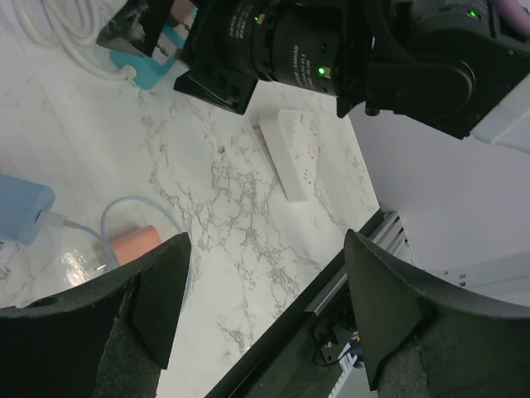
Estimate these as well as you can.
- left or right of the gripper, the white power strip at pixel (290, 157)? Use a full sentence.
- To line up with the white power strip at pixel (290, 157), the gripper must shift right.
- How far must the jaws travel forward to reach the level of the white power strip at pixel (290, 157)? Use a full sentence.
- Measured along the approach axis, the fingertips are short of the white power strip at pixel (290, 157) by 23.8 cm.
